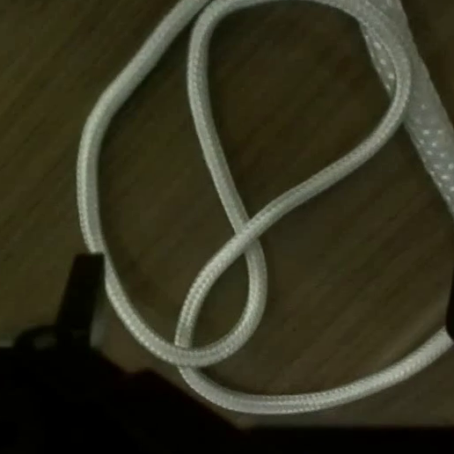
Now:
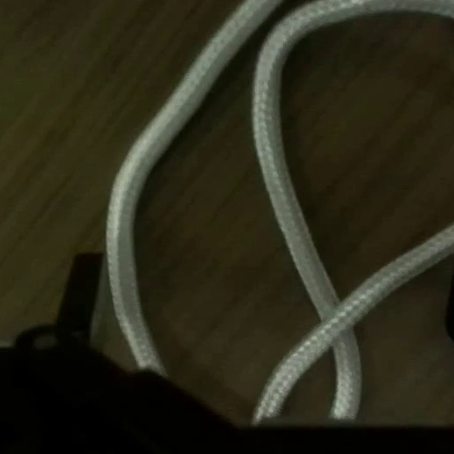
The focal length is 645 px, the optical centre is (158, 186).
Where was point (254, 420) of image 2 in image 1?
[181, 318]
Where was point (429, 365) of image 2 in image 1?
[317, 278]
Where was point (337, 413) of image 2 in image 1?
[248, 311]
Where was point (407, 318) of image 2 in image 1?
[302, 241]
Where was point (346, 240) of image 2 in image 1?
[259, 178]
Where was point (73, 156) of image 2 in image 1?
[53, 99]
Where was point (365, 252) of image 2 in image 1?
[273, 188]
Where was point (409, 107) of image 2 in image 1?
[310, 78]
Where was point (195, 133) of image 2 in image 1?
[149, 87]
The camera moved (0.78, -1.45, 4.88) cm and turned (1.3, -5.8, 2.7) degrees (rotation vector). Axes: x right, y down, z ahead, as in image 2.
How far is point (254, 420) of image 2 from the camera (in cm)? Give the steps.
Same point in image 1: (181, 318)
Lens distortion: small
With the camera's turn undone = (181, 318) rotated by (-1.3, 5.8, -2.7) degrees = (254, 332)
Disparity in y = 332 - 420 = -88 px
Pixels from centre = 332 - 186 = 146 px
Depth = (focal length * move down - pixels from centre * move ahead) / disparity = (645 * (-1.45) - 146 * 4.88) / (-88) = (-935.25 - 712.48) / (-88) = -1647.73 / (-88) = 18.7 cm
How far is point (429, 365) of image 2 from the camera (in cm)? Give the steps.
Same point in image 1: (317, 278)
Lens distortion: small
With the camera's turn undone = (317, 278) rotated by (-1.3, 5.8, -2.7) degrees = (394, 287)
Disparity in y = 287 - 365 = -78 px
Pixels from centre = 287 - 186 = 101 px
Depth = (focal length * move down - pixels from centre * move ahead) / disparity = (645 * (-1.45) - 101 * 4.88) / (-78) = (-935.25 - 492.88) / (-78) = -1428.13 / (-78) = 18.3 cm
